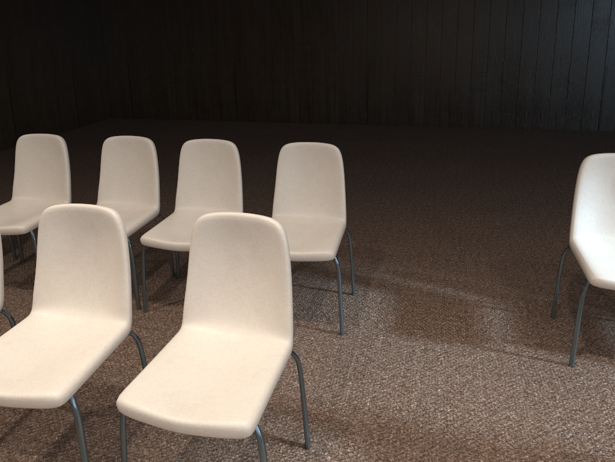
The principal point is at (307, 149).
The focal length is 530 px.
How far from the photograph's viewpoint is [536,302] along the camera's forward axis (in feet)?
9.75

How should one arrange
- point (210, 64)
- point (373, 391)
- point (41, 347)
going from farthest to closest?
1. point (210, 64)
2. point (373, 391)
3. point (41, 347)

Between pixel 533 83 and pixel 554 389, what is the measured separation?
5.82 meters

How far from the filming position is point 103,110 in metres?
8.99

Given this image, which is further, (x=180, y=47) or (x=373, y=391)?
(x=180, y=47)

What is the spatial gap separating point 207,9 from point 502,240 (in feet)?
20.0

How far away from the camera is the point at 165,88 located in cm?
881

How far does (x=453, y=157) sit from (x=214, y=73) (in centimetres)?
424

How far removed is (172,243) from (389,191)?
8.64 feet

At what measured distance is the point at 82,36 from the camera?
331 inches

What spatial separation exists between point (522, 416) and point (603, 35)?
20.7ft

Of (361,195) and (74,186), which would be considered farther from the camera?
(74,186)

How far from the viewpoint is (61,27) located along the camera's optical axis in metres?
7.93

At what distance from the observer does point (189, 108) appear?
8787 mm

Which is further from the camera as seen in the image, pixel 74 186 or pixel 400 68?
pixel 400 68

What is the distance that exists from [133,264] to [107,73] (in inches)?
270

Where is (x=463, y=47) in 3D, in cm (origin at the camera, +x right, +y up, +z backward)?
(222, 145, -747)

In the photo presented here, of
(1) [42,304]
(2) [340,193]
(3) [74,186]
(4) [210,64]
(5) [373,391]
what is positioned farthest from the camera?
(4) [210,64]

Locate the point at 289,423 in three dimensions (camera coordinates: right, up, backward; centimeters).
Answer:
(-7, -110, -212)

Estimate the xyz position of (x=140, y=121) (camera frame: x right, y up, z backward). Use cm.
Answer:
(-279, 46, -879)

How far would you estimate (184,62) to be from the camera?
8.62 m

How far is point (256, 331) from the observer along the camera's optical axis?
1908 millimetres

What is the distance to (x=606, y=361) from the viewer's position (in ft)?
8.04
